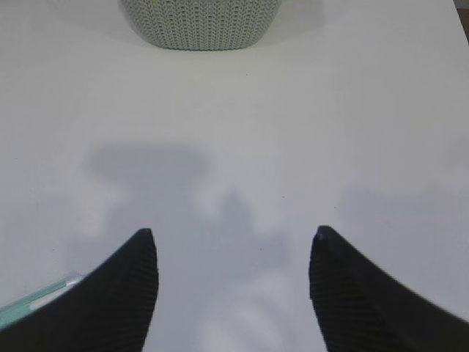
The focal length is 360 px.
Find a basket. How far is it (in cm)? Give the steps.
Location: (185, 25)
Edges: (135, 25), (269, 25)
Apparent size = 269 - 135 = 134 px
Physical size ≈ 12.0 cm
Depth = focal length · physical size / apparent size = 360 · 12.0 / 134 = 32.2 cm
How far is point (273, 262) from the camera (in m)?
0.274
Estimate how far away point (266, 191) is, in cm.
29.6
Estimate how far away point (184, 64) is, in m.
0.342
